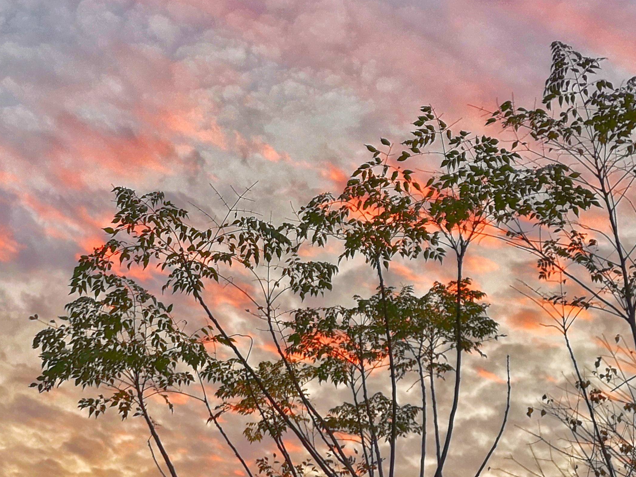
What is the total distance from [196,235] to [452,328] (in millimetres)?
4636

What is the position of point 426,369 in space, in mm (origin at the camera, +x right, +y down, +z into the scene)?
(1885, 2286, 13769)

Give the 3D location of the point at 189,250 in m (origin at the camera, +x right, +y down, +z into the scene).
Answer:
(-2.23, 0.20, 13.02)

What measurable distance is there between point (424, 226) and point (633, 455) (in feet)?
14.0

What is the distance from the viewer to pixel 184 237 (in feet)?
42.8

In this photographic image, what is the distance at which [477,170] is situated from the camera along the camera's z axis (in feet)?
38.2

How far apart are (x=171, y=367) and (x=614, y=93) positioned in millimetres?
8555

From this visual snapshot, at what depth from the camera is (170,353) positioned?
43.6 feet

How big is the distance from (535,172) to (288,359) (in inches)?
204

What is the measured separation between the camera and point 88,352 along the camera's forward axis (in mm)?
12474

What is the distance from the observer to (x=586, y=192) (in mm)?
11652

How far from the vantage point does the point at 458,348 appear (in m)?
12.3

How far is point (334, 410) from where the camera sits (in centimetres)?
1438

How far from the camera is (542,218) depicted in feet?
39.7

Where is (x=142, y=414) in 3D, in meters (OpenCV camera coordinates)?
(-3.05, 3.04, 13.28)

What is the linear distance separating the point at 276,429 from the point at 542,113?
713cm

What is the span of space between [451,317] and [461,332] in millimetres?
285

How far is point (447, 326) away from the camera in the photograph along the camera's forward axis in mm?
13098
